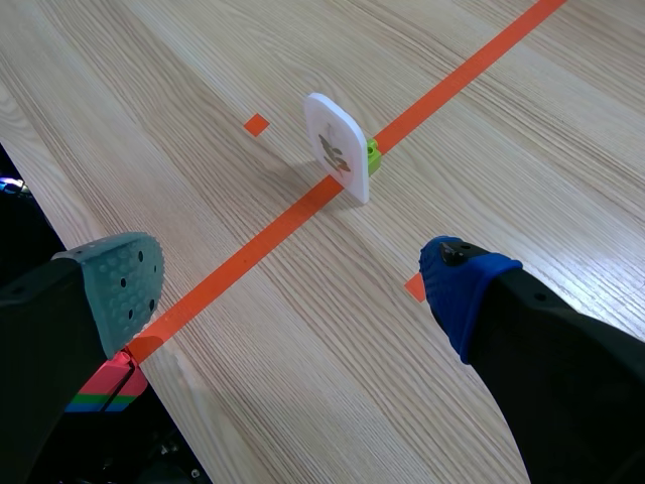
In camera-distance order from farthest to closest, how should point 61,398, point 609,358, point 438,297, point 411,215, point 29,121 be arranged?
point 29,121 → point 411,215 → point 438,297 → point 61,398 → point 609,358

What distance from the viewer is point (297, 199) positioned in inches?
13.77

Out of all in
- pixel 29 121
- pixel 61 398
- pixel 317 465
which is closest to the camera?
pixel 61 398

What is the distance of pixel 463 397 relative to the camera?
0.279m

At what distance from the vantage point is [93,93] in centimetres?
42.4

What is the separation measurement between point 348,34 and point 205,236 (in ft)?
0.844

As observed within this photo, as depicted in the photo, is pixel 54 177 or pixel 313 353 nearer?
pixel 313 353

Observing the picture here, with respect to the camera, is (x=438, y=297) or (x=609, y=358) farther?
(x=438, y=297)

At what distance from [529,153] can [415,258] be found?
13.9cm

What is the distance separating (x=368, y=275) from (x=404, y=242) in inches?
1.61

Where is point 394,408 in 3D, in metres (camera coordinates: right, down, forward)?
(0.047, 0.121, 0.282)

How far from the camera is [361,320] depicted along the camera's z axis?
0.306 meters

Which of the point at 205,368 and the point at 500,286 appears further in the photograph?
the point at 205,368

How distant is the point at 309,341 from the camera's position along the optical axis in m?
0.305

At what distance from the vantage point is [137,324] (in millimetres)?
114

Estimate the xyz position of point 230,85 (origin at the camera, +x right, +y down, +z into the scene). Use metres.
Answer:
(-0.102, -0.160, 0.405)

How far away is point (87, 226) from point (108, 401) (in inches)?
6.34

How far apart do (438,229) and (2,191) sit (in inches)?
17.06

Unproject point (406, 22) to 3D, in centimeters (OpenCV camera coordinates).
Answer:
(8.2, -22.7, 40.9)

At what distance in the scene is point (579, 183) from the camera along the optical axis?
326mm

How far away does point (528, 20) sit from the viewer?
39.2cm

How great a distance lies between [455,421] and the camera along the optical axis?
0.274m

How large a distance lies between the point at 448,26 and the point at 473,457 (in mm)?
392
